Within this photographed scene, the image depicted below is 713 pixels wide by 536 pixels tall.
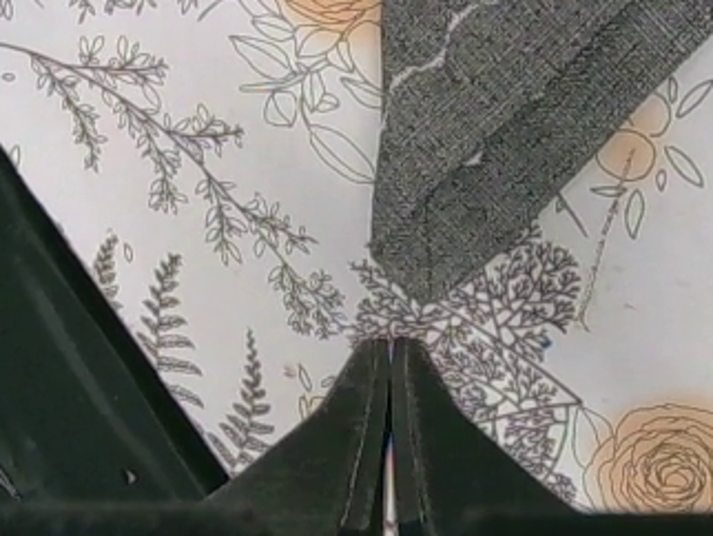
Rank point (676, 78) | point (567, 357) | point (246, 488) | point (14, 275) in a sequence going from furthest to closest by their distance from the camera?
1. point (14, 275)
2. point (567, 357)
3. point (676, 78)
4. point (246, 488)

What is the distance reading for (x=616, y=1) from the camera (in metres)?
0.170

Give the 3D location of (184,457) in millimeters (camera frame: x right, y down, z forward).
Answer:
(-49, 54, 254)

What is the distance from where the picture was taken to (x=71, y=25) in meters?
0.229

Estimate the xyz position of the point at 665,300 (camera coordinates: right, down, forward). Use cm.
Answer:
(6.9, 0.7, 19.1)

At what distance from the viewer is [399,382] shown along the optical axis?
0.121 metres

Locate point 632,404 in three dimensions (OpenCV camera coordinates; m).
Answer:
(0.064, 0.032, 0.200)

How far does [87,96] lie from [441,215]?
0.102 meters

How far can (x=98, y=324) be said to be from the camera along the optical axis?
0.253 m

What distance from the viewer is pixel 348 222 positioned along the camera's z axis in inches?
8.44

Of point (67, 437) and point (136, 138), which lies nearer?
point (136, 138)

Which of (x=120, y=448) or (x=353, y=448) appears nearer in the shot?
(x=353, y=448)

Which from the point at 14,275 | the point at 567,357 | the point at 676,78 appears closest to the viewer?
the point at 676,78

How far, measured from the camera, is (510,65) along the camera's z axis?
179 millimetres

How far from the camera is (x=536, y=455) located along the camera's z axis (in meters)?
0.212

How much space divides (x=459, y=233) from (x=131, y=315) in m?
0.099

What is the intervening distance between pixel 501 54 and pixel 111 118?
0.108 metres

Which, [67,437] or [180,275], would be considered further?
[67,437]

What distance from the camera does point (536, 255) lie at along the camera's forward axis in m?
0.199

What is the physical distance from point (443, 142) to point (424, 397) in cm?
8.3

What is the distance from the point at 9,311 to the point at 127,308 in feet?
0.143

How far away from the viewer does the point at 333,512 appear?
0.256ft

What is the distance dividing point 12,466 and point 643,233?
206 millimetres
